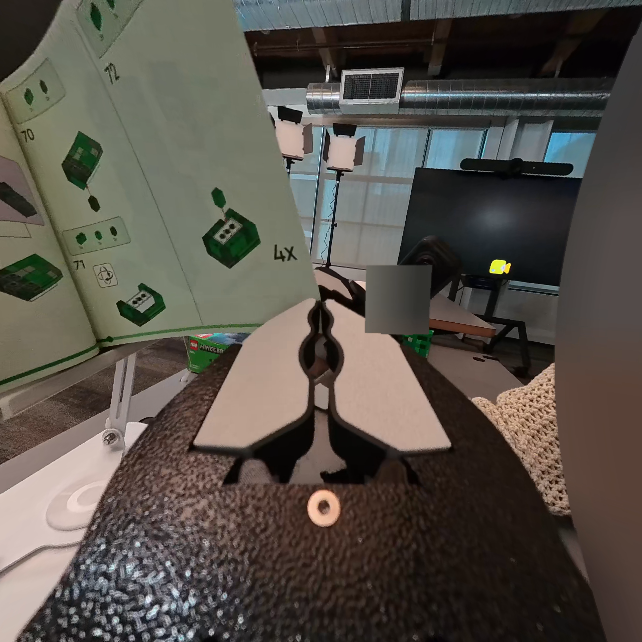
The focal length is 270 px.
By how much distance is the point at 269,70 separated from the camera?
3.685 m

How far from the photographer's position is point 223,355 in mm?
91

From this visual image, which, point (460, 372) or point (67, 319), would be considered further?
point (460, 372)

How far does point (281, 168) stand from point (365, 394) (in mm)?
98

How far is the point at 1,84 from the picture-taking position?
6.38 inches

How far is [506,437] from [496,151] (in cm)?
447.7

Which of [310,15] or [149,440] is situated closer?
[149,440]

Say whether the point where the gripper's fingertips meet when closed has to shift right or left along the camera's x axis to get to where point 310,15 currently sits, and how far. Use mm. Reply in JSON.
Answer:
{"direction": "left", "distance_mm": 80}

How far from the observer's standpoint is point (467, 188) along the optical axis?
2.619 meters

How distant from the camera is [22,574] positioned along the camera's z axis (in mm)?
202

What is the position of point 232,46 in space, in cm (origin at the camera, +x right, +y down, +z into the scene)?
(-3.6, -11.1, 10.9)

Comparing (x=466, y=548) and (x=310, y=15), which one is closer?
(x=466, y=548)

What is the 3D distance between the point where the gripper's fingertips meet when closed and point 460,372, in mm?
716

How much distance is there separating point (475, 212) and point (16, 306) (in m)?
3.192

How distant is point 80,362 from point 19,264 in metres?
0.070

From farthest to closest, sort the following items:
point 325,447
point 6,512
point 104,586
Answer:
1. point 325,447
2. point 6,512
3. point 104,586

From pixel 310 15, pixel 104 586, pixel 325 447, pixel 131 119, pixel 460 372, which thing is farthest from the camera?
pixel 310 15

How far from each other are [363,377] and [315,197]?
4.743 metres

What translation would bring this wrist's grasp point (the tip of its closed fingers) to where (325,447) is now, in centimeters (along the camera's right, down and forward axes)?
(0.6, 18.9, 23.8)

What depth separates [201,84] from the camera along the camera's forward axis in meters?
0.117

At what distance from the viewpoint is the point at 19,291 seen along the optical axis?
0.150m

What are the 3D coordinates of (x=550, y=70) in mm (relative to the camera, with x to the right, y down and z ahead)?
(2491, -2727, 2927)

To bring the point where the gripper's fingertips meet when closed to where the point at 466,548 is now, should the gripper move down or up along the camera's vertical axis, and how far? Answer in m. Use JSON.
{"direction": "down", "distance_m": 0.047}

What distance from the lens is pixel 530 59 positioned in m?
2.958

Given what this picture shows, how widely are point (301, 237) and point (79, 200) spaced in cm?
15.1

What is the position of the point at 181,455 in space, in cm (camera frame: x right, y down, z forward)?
(-3.2, 3.1, 6.2)

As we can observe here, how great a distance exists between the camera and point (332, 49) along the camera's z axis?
310.6cm
